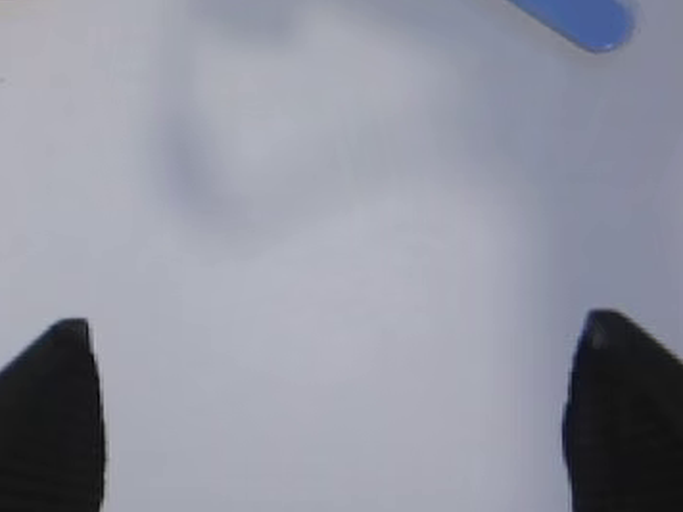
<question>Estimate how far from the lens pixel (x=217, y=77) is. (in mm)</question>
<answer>249</answer>
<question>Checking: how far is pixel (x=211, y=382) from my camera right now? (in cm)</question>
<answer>27.5</answer>
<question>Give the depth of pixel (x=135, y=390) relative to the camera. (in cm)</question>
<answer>27.8</answer>
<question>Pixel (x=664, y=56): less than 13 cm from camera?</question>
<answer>No</answer>
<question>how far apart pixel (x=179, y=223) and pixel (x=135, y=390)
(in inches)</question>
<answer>2.0</answer>
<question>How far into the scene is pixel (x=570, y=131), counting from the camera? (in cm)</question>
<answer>24.8</answer>
